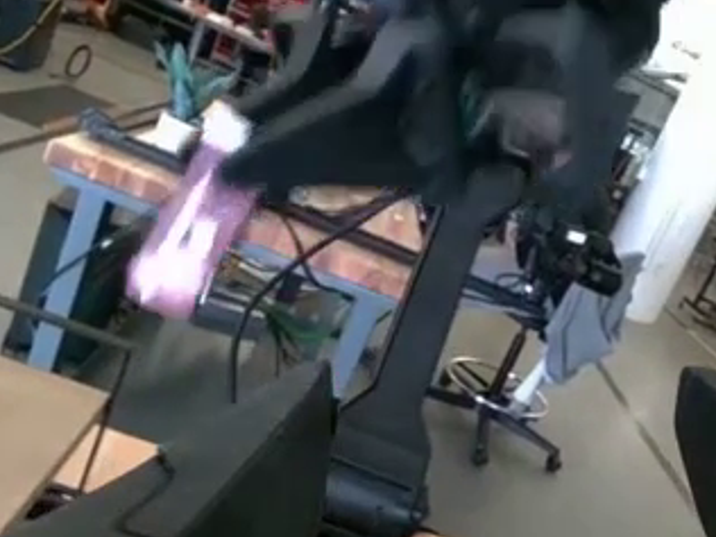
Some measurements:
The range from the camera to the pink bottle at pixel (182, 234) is 24.9 cm.
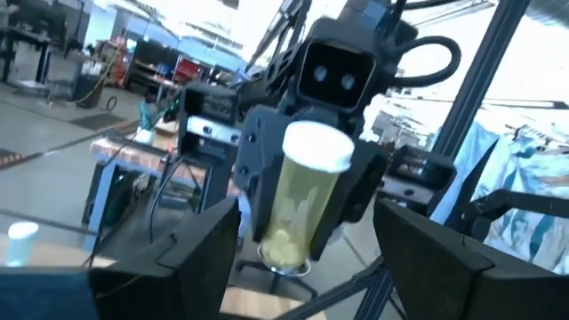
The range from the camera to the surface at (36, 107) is 389.1 cm.
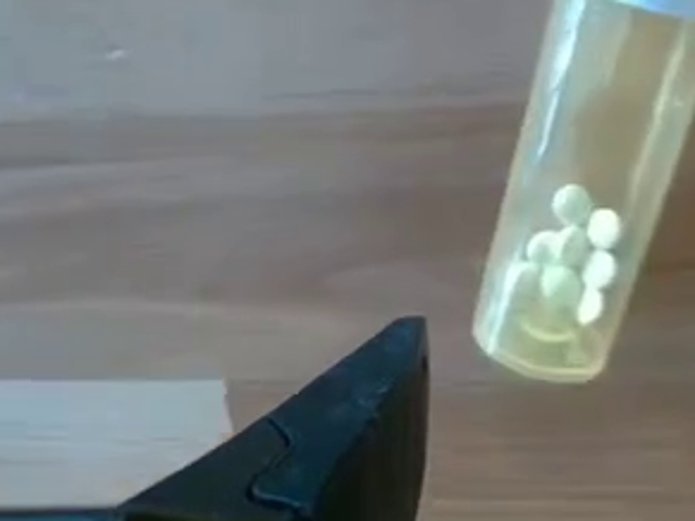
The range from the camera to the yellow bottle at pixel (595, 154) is 11.3 cm.
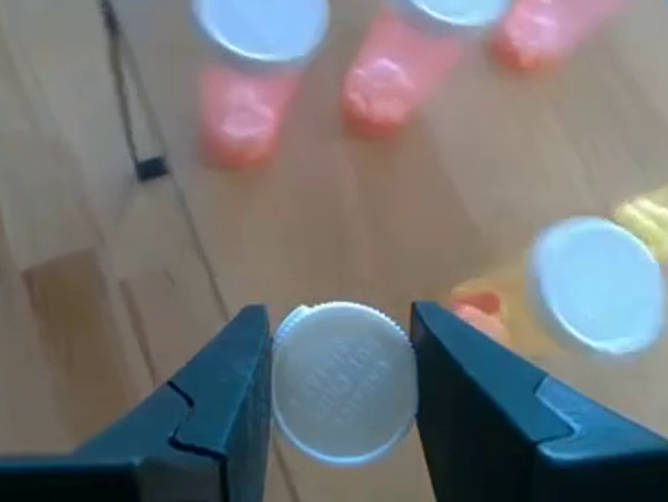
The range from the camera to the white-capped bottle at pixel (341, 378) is 10.3 cm.
